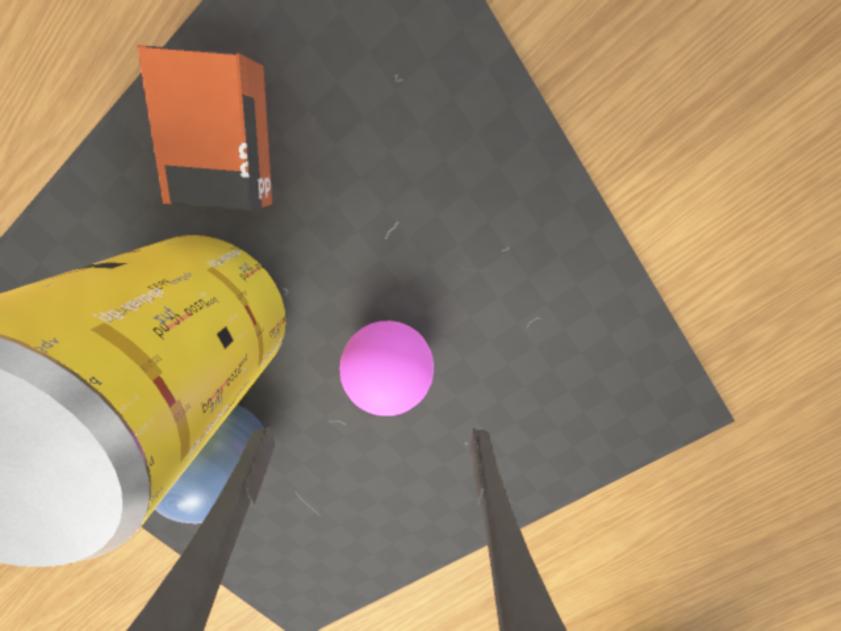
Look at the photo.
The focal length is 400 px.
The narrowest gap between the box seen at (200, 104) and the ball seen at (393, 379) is 6.6cm.
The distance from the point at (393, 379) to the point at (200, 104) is 12.4cm.
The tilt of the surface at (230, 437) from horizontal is 75 deg.
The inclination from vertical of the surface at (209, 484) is 55 deg.
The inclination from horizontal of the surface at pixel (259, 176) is 90 deg.
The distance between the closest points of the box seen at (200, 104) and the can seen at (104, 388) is 1.6cm.
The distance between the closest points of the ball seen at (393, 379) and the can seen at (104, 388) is 3.2cm.
